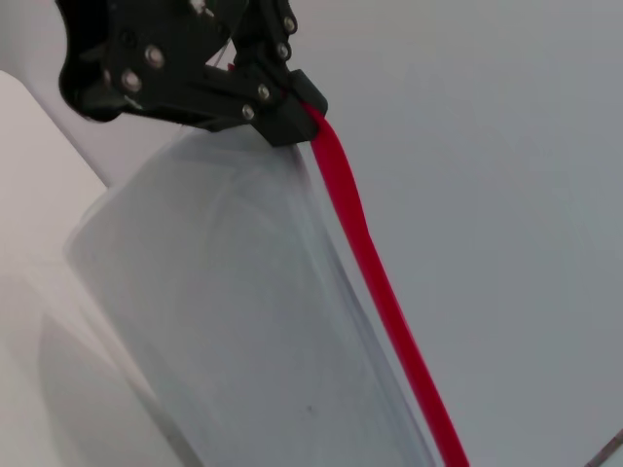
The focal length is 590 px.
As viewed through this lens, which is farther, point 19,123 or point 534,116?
point 19,123

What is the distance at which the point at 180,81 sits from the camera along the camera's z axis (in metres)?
0.11

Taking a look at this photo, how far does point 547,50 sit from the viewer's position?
13.28 inches

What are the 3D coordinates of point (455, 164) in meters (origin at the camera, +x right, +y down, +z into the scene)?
(0.084, -0.043, 0.362)

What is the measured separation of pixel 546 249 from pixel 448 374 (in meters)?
0.09

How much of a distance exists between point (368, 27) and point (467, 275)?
18.1 cm

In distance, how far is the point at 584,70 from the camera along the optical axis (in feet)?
1.07

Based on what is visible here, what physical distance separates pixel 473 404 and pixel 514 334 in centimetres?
4.9

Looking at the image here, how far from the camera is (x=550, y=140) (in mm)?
333

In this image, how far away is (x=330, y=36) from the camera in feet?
1.37

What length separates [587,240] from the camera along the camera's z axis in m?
0.32

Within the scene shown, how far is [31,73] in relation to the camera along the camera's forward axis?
0.62 metres

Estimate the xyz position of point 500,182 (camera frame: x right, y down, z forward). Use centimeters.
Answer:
(10.7, -3.1, 34.7)

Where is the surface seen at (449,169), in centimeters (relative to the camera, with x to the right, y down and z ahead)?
(8.1, -4.0, 36.4)

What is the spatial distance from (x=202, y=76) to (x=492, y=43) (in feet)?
0.94

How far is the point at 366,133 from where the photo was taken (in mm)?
397

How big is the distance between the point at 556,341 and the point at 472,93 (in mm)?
153

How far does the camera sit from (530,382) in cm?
33.5

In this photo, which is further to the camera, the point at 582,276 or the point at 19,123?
the point at 19,123
